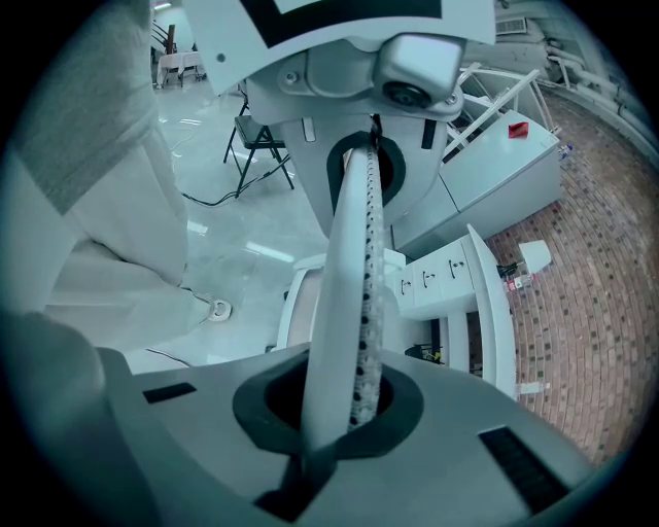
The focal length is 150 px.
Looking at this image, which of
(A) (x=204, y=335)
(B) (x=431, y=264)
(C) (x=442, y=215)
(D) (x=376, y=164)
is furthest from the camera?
(C) (x=442, y=215)

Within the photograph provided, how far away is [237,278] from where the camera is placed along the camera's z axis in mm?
766

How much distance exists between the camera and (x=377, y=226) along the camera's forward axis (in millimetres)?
76

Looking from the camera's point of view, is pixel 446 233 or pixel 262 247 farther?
pixel 446 233

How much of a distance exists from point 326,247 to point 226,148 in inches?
49.89

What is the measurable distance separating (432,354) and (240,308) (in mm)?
1581

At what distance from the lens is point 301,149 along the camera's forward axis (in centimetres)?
9.6

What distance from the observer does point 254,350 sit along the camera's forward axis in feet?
2.211

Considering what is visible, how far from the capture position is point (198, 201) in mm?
791

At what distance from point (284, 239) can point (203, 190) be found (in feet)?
2.257

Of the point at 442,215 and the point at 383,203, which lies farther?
the point at 442,215

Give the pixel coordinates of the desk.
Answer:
(484, 300)

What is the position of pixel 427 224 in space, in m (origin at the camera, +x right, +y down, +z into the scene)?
(0.760, -0.314, 1.101)

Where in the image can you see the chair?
[297,310]

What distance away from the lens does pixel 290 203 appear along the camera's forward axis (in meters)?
1.089

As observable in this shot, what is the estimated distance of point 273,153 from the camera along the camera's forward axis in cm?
116.7

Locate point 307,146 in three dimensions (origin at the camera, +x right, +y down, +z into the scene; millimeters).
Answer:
(-18, -84, 95)

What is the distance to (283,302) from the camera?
828mm

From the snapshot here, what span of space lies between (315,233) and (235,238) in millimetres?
528
